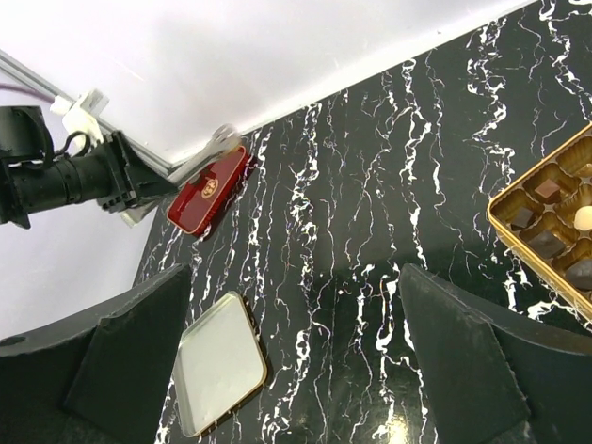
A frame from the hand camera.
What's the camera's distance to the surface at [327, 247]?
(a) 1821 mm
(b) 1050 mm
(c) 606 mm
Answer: (c)
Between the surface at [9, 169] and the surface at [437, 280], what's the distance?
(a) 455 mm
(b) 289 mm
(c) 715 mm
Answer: (a)
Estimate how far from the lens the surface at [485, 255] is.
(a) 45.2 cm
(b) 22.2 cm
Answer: (a)
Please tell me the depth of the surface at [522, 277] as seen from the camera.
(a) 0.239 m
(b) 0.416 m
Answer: (b)
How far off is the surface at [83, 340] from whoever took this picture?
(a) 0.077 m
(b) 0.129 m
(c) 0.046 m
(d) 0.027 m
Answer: (a)
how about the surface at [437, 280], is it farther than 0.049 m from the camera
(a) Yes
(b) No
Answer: (a)
